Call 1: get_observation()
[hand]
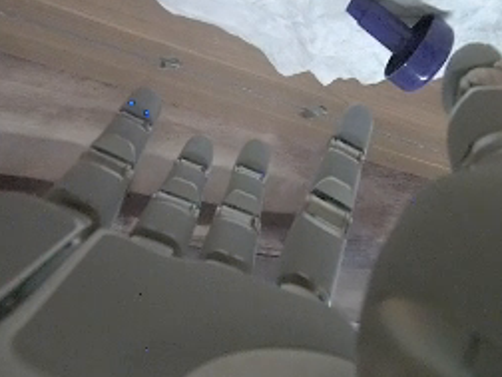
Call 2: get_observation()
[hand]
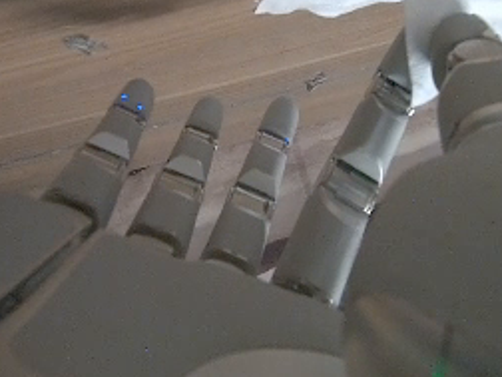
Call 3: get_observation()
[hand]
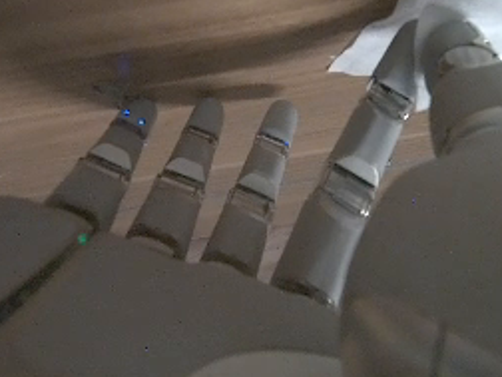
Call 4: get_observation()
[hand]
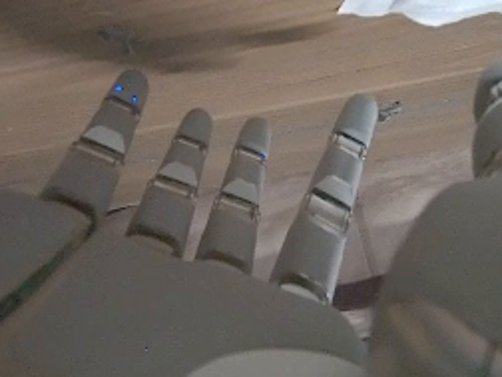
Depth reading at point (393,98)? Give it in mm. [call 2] That's 134 mm.
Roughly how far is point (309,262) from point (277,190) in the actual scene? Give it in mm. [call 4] Close to 514 mm.
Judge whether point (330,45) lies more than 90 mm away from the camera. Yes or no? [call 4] yes
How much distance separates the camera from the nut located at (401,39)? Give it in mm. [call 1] Estimated at 208 mm.
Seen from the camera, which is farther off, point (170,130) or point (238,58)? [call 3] Point (170,130) lies farther out.
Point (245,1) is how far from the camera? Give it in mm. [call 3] Somewhere near 130 mm.
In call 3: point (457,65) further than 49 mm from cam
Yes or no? yes
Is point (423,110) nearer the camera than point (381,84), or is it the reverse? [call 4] Point (381,84) is closer.
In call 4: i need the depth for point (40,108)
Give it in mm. I'd say 230 mm.
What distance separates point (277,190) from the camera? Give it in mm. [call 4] Estimated at 636 mm.
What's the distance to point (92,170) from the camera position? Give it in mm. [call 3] Estimated at 121 mm.
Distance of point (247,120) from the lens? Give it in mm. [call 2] Roughly 522 mm.
